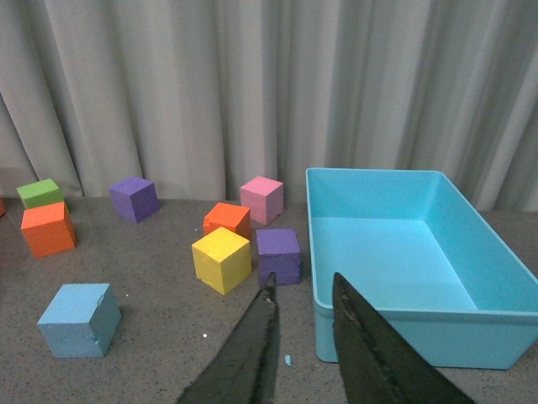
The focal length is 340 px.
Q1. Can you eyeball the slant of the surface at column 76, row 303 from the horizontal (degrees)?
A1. 2 deg

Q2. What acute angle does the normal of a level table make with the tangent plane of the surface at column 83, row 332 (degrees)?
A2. 4 deg

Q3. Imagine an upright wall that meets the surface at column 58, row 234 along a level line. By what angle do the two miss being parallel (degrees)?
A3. 2 deg

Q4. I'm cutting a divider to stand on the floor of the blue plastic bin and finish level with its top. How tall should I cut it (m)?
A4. 0.096 m

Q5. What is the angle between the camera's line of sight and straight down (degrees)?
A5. 60 deg

